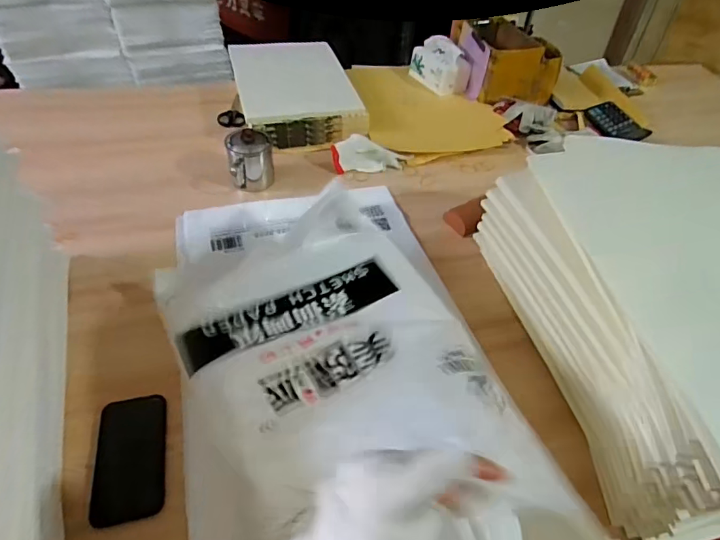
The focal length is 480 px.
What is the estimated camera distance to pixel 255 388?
507mm

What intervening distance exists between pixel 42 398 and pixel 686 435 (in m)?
0.649

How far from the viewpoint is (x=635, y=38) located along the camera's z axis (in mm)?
1795

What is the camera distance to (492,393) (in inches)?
18.23

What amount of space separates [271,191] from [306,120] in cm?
18.1

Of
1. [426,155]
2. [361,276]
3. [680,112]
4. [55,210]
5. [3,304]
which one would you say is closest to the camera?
[3,304]

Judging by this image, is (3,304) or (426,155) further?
(426,155)

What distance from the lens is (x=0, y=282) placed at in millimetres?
519

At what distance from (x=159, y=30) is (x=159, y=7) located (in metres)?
0.079

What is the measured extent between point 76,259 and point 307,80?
61.5 cm

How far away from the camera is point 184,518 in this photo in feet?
1.832

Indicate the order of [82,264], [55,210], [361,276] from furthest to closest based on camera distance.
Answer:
1. [55,210]
2. [82,264]
3. [361,276]

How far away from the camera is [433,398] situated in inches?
17.39

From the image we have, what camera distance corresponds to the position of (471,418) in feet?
1.338

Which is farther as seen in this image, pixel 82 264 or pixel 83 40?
pixel 83 40

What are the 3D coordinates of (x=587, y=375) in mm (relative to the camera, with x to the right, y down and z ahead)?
(297, 138, 615)

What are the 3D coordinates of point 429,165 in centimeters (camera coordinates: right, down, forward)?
(15.3, -22.9, 104.3)

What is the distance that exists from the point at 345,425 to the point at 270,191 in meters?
0.658

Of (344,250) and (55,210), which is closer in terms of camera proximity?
(344,250)

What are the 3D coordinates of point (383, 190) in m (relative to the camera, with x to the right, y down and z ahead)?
(0.049, -0.162, 0.971)

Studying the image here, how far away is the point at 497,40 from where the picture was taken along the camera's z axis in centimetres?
127.5

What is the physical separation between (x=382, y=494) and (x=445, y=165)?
863mm

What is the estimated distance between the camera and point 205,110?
3.726ft
